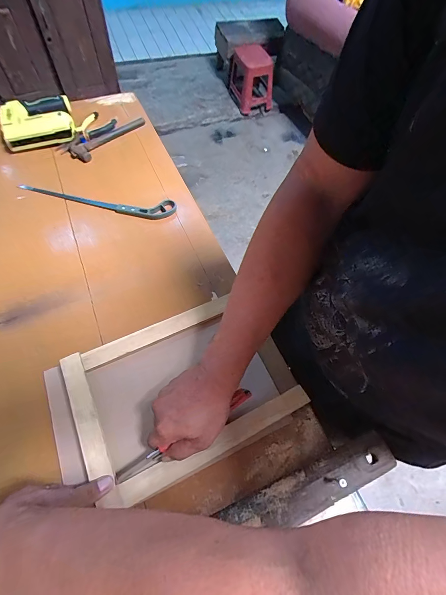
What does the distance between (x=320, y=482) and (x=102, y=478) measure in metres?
0.264

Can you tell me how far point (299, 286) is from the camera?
343 millimetres

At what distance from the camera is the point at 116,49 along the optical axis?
2.147 meters

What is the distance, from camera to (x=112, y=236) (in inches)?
21.53

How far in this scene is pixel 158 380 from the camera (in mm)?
443

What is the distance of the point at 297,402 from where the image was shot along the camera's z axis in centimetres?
42.8

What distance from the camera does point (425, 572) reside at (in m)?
0.098

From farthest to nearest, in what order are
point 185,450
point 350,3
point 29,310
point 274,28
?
point 274,28 → point 350,3 → point 29,310 → point 185,450

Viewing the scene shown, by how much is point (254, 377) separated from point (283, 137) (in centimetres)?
204.0

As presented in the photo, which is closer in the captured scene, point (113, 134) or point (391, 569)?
point (391, 569)

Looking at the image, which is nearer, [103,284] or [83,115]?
[103,284]

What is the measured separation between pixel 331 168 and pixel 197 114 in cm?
220.1

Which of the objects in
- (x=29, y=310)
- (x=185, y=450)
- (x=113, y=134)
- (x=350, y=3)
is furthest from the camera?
(x=350, y=3)

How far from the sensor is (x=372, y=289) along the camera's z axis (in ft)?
0.814

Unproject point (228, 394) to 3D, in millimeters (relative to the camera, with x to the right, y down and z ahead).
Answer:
(6, 111, 350)

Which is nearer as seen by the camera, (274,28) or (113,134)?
(113,134)

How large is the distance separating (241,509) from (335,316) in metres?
0.256

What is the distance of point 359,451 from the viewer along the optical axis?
40.1 cm

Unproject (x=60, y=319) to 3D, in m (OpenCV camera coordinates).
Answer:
(-0.260, 0.034, 0.478)

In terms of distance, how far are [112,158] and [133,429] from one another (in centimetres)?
58.6

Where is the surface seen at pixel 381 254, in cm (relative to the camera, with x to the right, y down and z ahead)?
(13.5, -3.7, 25.9)

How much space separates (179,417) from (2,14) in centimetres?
182.4

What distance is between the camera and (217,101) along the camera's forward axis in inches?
86.50
